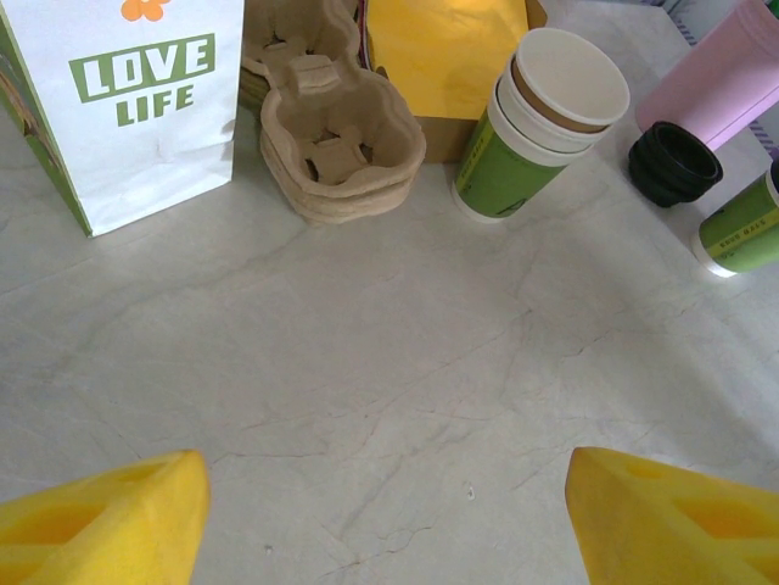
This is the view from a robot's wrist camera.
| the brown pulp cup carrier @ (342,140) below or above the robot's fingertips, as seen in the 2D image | above |
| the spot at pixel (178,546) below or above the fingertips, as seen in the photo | below |
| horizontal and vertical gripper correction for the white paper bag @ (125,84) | 0.13m left and 0.06m up |
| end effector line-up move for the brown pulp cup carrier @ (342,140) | 0.03m left and 0.02m up |
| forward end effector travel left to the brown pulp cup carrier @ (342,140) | 0.33m |
